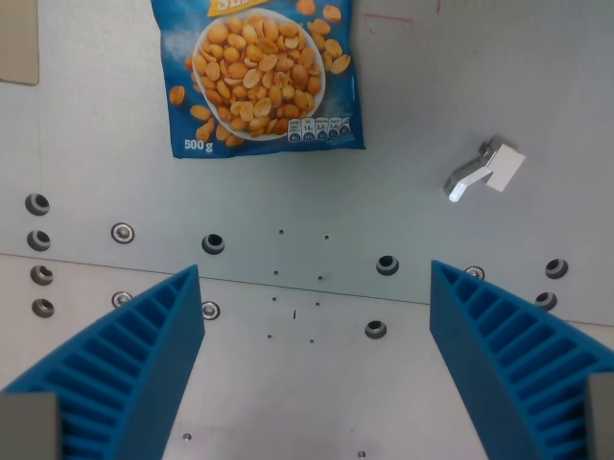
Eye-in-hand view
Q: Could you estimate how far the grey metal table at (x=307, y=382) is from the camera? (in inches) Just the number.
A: 20.8
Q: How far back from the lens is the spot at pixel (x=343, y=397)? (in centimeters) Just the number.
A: 53.5
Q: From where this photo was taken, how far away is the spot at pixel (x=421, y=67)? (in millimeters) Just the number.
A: 410
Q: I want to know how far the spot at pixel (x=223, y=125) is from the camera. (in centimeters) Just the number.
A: 40.1
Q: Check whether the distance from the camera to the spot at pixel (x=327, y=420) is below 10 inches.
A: No.
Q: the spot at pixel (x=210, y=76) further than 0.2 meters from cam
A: Yes.
